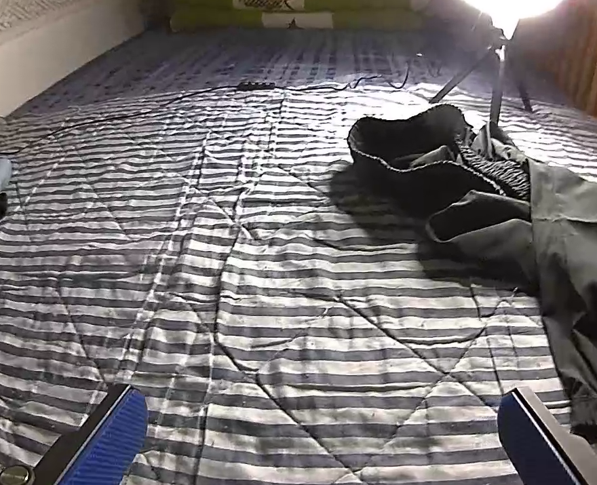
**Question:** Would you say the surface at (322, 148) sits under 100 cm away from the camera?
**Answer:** yep

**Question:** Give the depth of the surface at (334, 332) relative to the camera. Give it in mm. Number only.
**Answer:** 309

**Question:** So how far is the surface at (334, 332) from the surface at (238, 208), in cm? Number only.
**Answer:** 18.9

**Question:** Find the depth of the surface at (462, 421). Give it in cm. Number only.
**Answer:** 24.4

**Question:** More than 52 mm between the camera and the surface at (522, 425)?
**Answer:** yep

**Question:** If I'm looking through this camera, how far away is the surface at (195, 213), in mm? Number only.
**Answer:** 438

